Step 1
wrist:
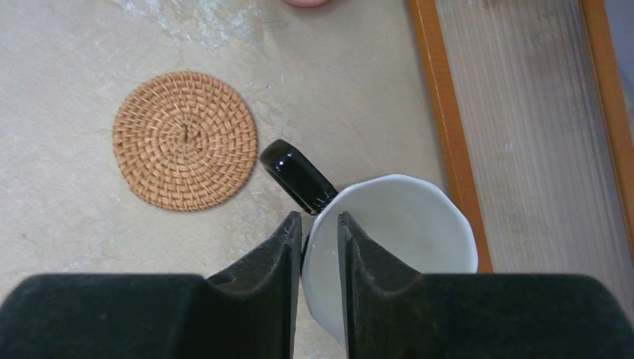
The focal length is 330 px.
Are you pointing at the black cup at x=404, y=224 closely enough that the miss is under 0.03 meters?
no
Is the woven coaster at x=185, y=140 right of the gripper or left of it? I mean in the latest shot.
left
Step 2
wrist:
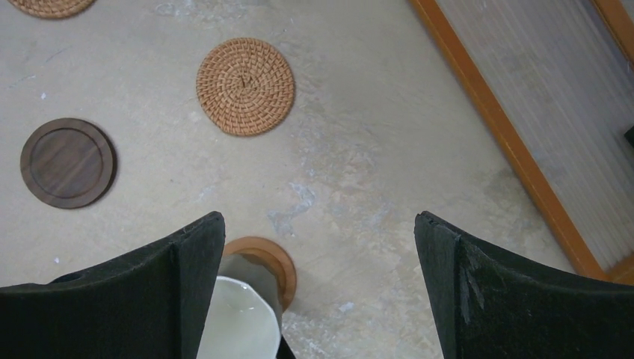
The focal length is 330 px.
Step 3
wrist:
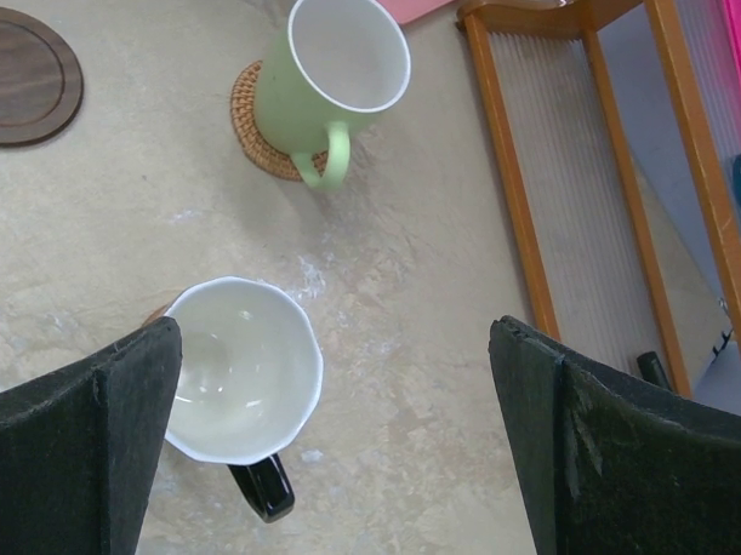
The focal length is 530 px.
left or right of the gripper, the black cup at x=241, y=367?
left
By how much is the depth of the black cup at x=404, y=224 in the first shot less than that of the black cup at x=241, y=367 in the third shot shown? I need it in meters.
0.14 meters
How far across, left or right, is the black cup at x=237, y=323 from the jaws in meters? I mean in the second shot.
left 0.06 meters
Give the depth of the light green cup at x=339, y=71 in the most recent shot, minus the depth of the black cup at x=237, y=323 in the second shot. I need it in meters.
0.13 meters
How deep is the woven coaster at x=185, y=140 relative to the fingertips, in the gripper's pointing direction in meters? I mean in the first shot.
about 0.09 meters
